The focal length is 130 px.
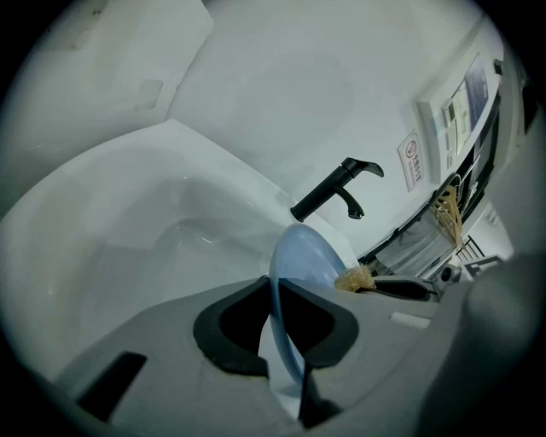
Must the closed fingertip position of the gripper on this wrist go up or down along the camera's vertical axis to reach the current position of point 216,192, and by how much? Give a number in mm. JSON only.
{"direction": "up", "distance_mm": 90}

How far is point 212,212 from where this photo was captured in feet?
0.659

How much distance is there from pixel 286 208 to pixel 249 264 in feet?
0.478

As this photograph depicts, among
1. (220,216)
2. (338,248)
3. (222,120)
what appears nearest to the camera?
(220,216)

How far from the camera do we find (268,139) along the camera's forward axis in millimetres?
278

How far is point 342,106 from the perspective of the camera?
233 mm

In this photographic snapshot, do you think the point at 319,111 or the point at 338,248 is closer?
the point at 319,111

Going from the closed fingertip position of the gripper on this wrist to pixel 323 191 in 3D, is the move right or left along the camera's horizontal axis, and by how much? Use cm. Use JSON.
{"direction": "right", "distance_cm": 10.0}

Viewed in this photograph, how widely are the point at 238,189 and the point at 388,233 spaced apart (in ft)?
2.489

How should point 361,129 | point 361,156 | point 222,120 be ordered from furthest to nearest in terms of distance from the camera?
point 361,156, point 361,129, point 222,120

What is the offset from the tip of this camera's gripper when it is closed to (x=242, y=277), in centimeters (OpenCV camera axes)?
(-6.6, 6.6, 12.1)

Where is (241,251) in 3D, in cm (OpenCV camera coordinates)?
(-6.5, 7.2, 25.4)

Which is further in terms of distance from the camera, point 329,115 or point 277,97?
point 329,115

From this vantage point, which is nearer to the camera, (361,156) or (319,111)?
(319,111)

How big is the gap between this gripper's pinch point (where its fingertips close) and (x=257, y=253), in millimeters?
169

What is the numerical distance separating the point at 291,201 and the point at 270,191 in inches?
2.76

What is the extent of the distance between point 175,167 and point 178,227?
9.8cm

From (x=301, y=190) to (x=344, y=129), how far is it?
0.678ft

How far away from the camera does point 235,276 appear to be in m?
0.224

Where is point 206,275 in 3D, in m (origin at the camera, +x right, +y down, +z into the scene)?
(-0.112, 0.099, 0.190)

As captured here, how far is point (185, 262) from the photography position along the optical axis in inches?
7.03

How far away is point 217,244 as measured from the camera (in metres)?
0.230

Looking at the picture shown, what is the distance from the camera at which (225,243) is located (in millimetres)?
237

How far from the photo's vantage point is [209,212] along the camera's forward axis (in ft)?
0.656

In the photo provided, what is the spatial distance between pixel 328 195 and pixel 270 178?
16.1 centimetres

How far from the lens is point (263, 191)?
10.44 inches

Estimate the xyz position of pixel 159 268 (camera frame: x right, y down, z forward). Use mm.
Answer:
(-169, 78, 146)
